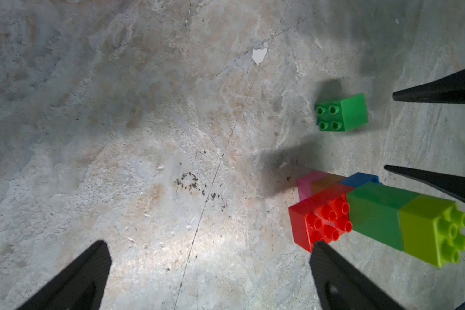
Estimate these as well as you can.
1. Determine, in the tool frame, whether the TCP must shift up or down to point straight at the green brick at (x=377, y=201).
down
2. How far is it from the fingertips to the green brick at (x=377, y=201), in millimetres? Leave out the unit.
152
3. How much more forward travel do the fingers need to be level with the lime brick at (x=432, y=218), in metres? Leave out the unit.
0.04
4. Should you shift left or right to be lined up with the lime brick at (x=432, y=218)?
right
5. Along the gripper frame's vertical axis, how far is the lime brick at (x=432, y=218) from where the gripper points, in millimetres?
24 down
